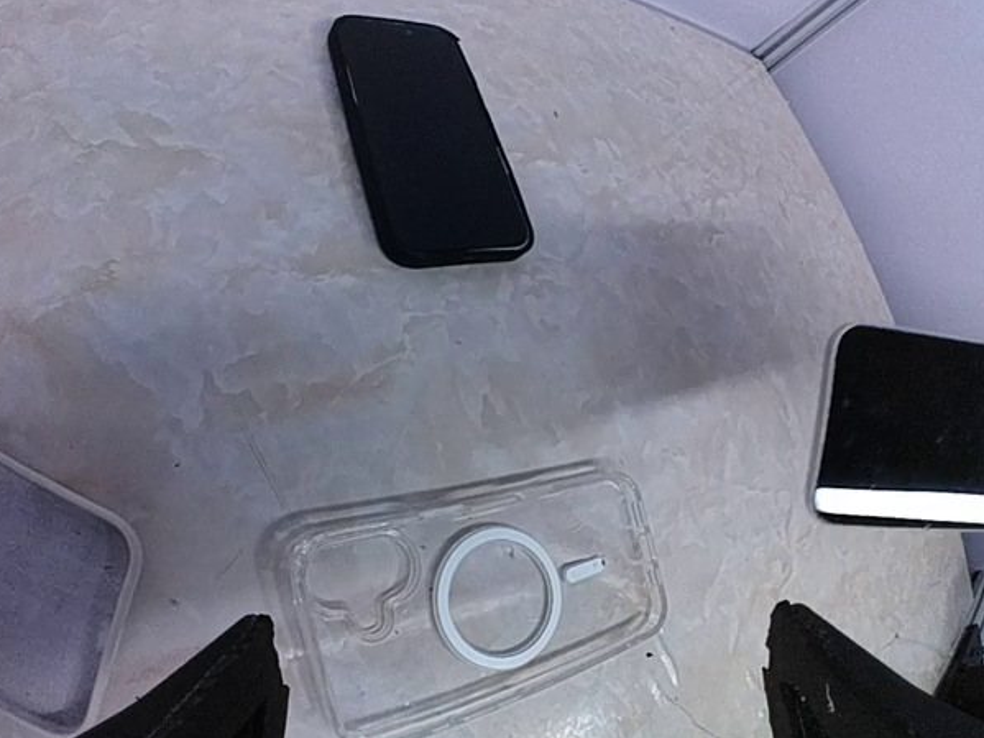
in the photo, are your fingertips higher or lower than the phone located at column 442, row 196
lower
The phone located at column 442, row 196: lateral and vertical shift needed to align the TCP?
0.032 m to the left and 0.044 m up
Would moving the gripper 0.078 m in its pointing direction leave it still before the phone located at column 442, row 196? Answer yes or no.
yes
